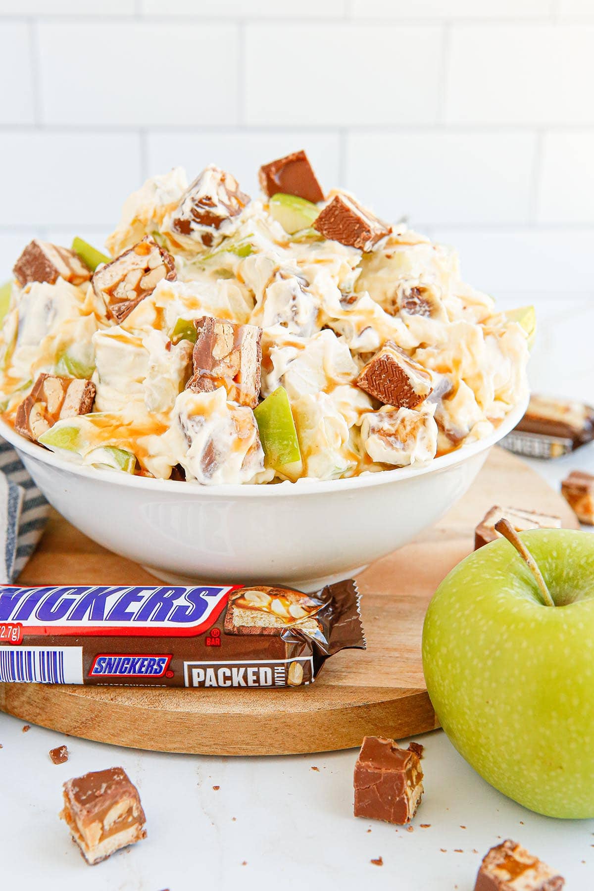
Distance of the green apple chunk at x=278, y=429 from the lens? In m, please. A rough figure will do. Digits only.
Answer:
0.39
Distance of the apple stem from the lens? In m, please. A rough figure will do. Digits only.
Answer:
0.37
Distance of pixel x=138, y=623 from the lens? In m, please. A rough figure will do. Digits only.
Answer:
0.39
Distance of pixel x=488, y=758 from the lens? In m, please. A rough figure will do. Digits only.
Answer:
0.36
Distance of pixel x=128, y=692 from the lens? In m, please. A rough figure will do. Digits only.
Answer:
0.39
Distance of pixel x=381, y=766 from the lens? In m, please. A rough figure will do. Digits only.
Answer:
0.36
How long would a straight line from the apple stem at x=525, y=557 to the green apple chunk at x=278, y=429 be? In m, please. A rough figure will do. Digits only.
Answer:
0.08
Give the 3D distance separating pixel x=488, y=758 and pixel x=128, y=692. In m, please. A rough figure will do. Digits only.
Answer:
0.10
